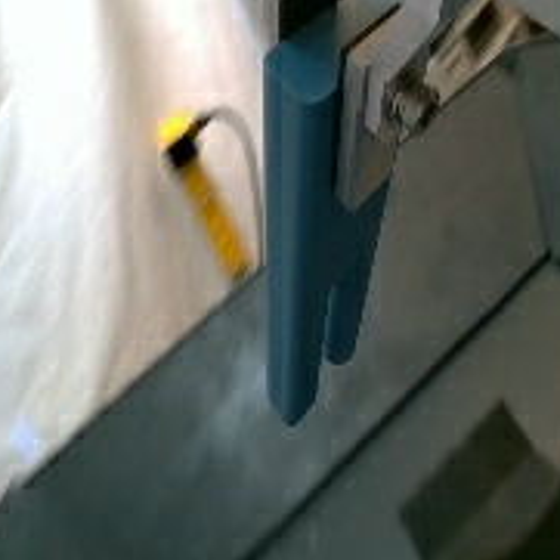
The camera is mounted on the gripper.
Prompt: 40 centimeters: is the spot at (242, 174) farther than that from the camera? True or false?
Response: true

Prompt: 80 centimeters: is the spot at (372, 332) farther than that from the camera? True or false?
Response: false

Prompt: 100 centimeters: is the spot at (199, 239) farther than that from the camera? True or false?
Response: false

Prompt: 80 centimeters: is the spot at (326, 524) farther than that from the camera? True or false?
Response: false

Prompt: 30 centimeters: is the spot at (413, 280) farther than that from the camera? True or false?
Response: true

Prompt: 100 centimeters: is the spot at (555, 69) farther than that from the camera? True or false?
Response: false

